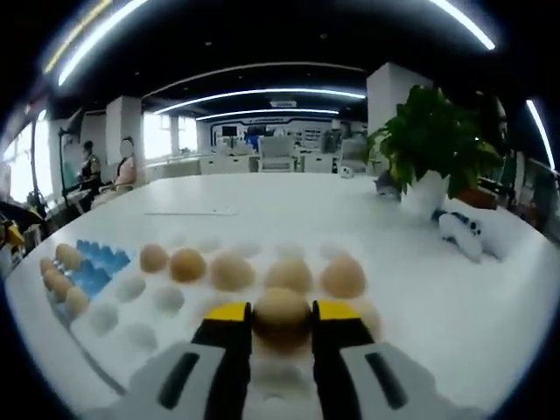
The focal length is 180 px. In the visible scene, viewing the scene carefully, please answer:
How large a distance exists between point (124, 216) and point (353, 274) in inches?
23.56

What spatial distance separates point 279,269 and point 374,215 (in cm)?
32.1

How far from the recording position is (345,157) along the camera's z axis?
7.838ft

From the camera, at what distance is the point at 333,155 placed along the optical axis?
8.180ft

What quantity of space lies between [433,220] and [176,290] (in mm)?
540

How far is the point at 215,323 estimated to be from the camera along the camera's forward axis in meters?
0.077

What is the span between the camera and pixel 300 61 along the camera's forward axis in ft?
8.512

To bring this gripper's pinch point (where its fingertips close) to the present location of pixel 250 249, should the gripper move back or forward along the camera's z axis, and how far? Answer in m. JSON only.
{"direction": "forward", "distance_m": 0.093}

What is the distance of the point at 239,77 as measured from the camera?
3231 mm

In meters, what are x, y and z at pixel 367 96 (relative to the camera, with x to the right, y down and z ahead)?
(1.751, -2.463, 2.885)

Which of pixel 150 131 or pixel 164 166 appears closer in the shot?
pixel 164 166

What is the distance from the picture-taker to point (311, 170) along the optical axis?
8.152 ft

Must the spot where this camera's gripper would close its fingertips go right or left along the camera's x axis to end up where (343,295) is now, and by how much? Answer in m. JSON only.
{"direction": "right", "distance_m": 0.040}

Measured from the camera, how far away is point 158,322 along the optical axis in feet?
0.348

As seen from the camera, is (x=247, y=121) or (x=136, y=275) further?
(x=247, y=121)

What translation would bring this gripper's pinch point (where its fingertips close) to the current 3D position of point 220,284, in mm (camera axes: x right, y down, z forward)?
(-69, 7, 25)

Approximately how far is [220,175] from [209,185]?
245mm

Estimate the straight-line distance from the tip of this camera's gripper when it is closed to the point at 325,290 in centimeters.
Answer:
3.1

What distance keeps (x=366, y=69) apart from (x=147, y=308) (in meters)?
4.267

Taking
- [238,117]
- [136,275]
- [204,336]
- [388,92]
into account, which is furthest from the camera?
[238,117]

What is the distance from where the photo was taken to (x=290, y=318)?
95 mm

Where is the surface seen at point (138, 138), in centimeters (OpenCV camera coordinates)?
(-349.9, -188.8, 313.1)

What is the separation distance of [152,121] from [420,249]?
6125 millimetres

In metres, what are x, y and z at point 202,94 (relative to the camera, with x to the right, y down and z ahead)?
(-2.191, -3.345, 3.845)

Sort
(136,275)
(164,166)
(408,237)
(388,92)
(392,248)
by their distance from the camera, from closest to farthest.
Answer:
(136,275) < (392,248) < (408,237) < (388,92) < (164,166)

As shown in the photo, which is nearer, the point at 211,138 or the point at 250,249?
the point at 250,249

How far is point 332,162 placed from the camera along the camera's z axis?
242.6cm
